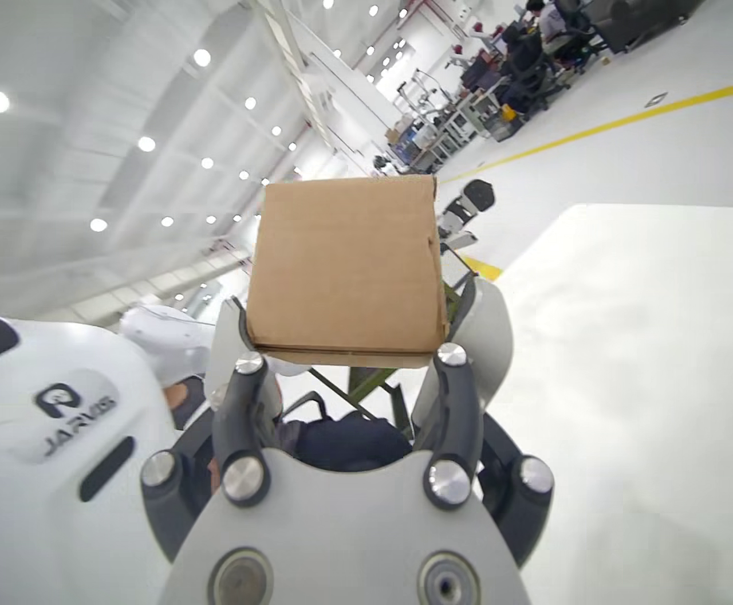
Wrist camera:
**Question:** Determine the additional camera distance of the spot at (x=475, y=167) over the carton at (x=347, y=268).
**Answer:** About 137.5 in.

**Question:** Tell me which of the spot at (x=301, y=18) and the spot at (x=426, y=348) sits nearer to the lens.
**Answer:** The spot at (x=426, y=348).

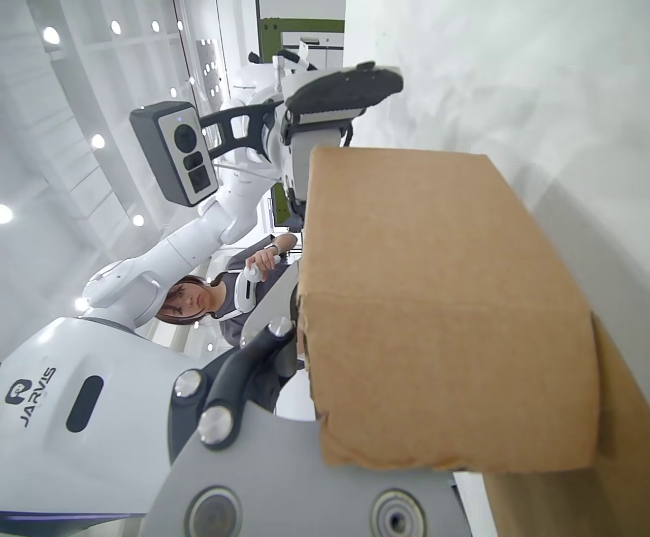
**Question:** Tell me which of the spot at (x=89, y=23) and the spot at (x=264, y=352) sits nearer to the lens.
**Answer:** The spot at (x=264, y=352).

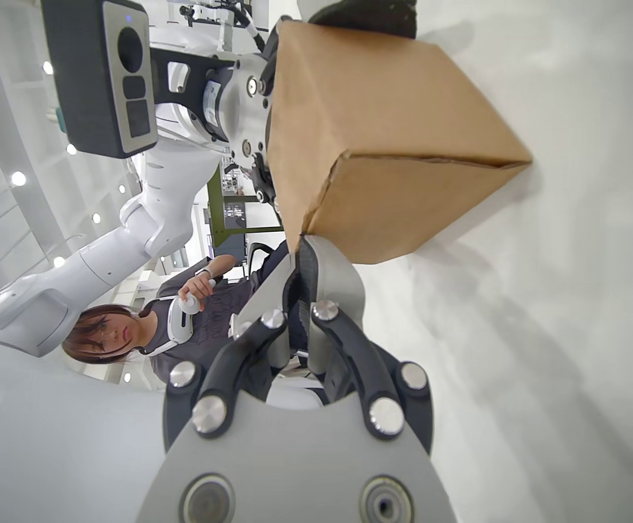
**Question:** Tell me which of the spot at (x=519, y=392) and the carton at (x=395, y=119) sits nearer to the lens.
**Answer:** The carton at (x=395, y=119).

